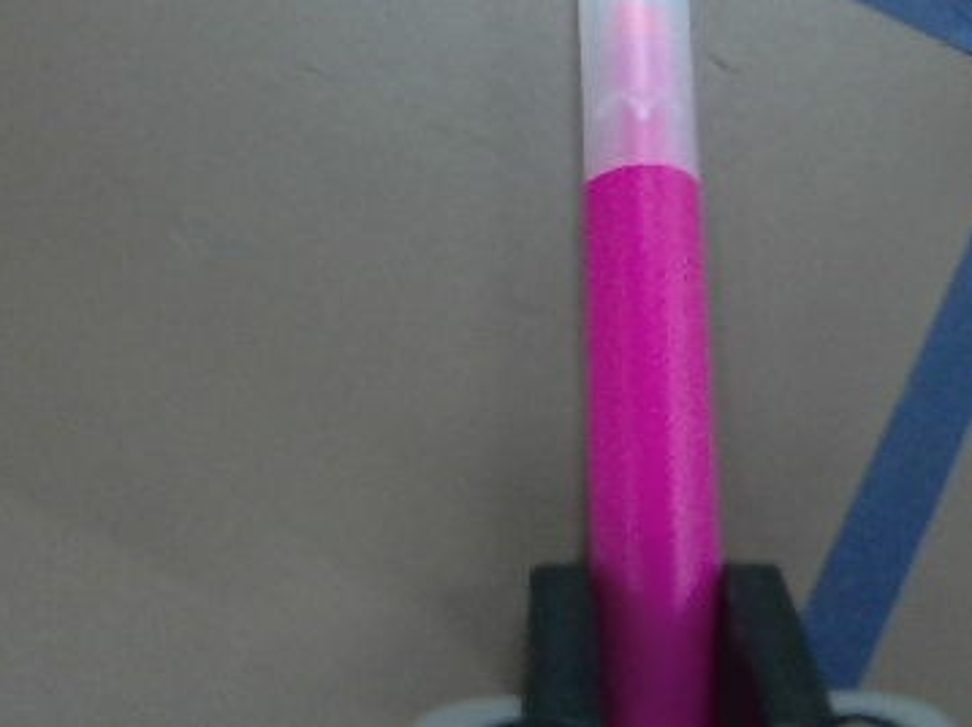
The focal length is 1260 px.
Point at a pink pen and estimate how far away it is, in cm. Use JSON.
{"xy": [650, 391], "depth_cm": 15.5}
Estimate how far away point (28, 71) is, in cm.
17.8
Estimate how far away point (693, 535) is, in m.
0.150
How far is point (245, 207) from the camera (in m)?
0.173
